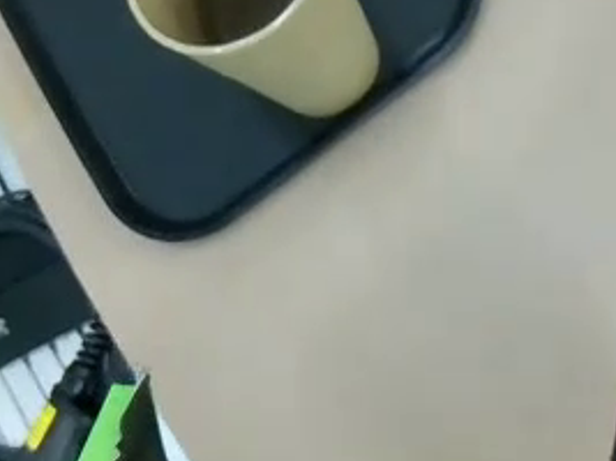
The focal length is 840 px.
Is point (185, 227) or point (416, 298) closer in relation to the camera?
point (416, 298)

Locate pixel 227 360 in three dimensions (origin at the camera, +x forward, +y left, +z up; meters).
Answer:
(0.474, 0.046, -0.075)

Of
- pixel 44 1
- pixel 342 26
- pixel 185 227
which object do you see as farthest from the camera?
pixel 44 1

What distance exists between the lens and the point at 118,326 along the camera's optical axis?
1.626 ft

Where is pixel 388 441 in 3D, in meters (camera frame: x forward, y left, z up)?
(0.444, -0.043, -0.115)

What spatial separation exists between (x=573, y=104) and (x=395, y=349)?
0.164m

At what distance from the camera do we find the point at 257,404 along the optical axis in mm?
467

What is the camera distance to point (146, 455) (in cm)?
13.3

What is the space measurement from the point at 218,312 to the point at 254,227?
0.176 ft

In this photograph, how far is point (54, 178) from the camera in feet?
1.698

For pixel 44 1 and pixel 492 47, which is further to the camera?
pixel 44 1

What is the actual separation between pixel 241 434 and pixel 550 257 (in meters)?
0.199

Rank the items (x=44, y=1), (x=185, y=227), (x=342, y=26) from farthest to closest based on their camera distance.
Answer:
(x=44, y=1)
(x=185, y=227)
(x=342, y=26)

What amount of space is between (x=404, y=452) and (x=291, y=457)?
0.064 metres

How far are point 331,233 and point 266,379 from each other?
9.0cm

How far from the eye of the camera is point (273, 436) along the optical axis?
1.518 feet

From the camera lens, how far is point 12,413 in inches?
26.69

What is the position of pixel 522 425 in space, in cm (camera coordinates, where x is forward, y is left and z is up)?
(42.5, -11.2, -10.4)

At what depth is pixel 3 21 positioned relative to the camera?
1.720 feet

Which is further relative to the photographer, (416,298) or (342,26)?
(416,298)

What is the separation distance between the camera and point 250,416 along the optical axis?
46.7cm

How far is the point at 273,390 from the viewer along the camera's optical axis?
0.465 meters

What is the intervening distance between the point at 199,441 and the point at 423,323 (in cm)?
14.7
